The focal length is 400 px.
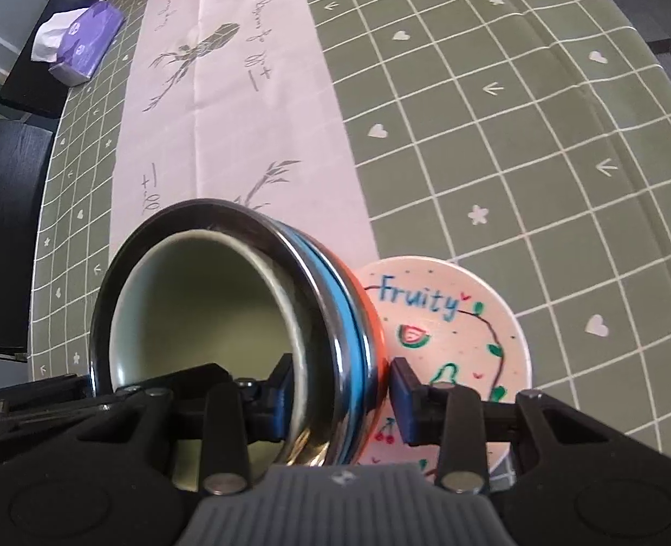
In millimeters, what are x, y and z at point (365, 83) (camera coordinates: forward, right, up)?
(327, 25, 164)

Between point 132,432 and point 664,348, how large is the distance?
274mm

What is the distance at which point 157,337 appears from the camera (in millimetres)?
155

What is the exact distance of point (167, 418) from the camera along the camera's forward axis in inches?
3.14

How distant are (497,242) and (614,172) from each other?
0.102 m

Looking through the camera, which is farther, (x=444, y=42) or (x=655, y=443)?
(x=444, y=42)

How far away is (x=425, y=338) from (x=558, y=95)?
20.9cm

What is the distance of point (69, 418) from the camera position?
0.350ft

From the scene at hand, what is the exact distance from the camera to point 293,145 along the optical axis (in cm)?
34.0

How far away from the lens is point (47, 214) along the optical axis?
0.523m

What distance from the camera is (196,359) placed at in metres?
0.167

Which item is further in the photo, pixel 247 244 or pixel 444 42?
pixel 444 42

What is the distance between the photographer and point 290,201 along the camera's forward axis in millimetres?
326

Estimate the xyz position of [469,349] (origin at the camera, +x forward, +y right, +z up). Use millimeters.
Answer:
(222, 77, -44)

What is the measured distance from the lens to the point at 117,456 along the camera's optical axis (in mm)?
57

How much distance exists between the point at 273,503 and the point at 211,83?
1.514 ft

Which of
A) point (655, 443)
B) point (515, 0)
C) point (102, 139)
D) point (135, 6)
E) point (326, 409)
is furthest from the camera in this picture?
point (135, 6)
